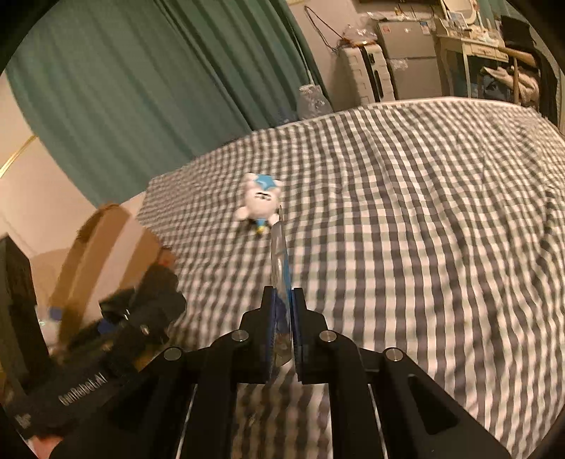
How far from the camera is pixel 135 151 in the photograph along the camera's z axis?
0.885 meters

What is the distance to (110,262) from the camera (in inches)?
8.12

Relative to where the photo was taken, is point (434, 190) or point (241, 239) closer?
point (434, 190)

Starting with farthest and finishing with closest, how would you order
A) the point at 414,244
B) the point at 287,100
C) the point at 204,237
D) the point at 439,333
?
the point at 287,100
the point at 204,237
the point at 414,244
the point at 439,333

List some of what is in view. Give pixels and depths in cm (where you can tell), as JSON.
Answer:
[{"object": "blue star", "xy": [265, 182], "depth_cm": 26.6}, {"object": "thin clear plastic blister pack", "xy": [281, 254]}]

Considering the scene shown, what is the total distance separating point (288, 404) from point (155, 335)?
0.119 metres

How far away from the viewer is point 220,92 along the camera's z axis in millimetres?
1595

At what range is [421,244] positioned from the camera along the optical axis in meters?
0.175

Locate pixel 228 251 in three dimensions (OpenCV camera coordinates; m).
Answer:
(-0.072, 0.020, 0.282)

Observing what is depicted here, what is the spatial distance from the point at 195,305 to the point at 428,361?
260 mm

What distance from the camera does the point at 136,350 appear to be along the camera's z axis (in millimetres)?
90

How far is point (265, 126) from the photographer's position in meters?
1.911

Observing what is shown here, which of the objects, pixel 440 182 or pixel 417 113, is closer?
pixel 440 182

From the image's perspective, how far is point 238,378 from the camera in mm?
61

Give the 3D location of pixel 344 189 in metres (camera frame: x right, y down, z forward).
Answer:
(0.076, -0.057, 0.253)

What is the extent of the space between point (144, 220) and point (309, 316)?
0.517 meters

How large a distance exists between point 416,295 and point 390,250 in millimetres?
51

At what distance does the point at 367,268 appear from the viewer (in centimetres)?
18.8
